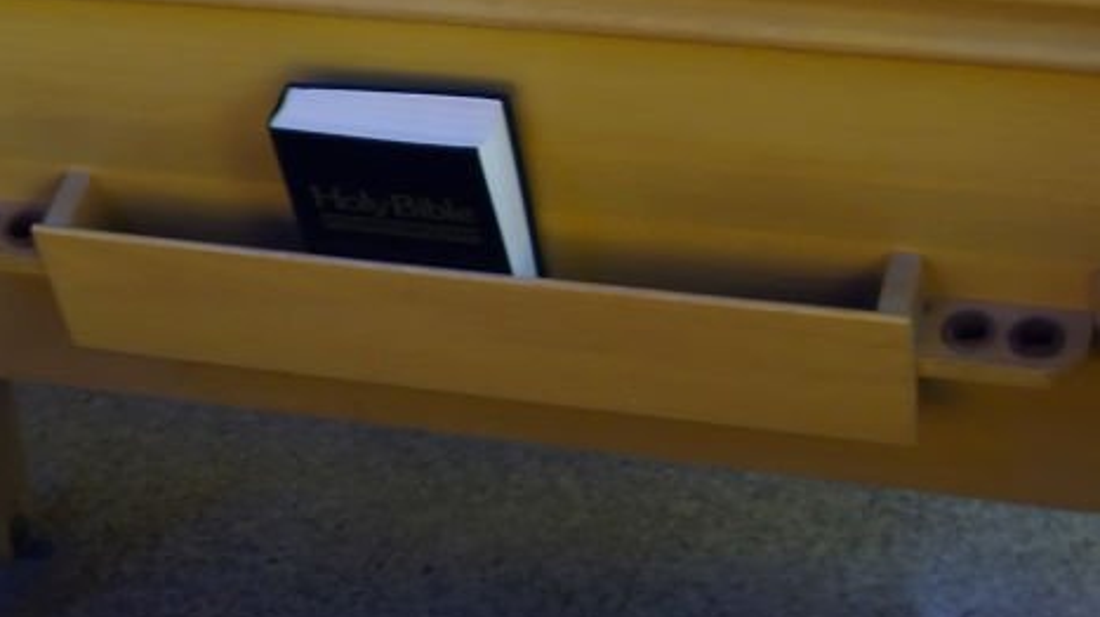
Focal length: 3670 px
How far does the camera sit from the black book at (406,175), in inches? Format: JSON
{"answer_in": 86.7}
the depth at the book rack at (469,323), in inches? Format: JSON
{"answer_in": 89.4}
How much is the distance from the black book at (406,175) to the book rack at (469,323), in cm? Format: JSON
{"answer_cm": 11.9}
